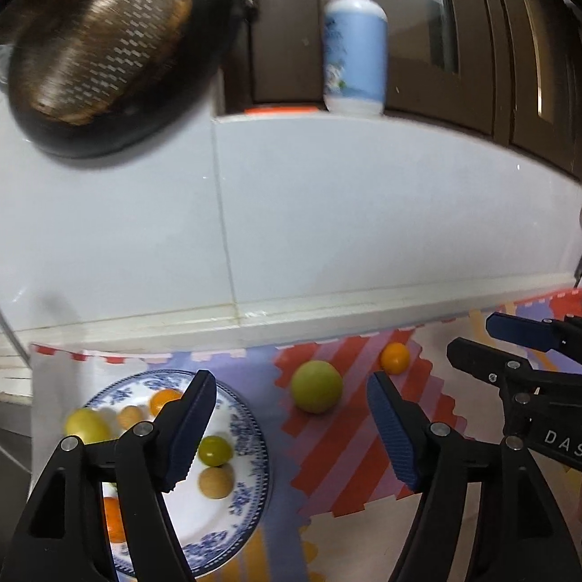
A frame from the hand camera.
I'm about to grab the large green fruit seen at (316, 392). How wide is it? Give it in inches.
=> Approximately 2.0 in.
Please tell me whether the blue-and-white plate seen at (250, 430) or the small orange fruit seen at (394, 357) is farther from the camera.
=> Probably the small orange fruit.
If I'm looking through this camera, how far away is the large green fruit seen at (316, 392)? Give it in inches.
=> 9.1 in, roughly.
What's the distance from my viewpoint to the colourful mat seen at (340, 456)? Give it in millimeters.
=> Looks like 211 mm.
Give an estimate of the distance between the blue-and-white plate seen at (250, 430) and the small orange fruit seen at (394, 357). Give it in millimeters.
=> Approximately 161 mm.
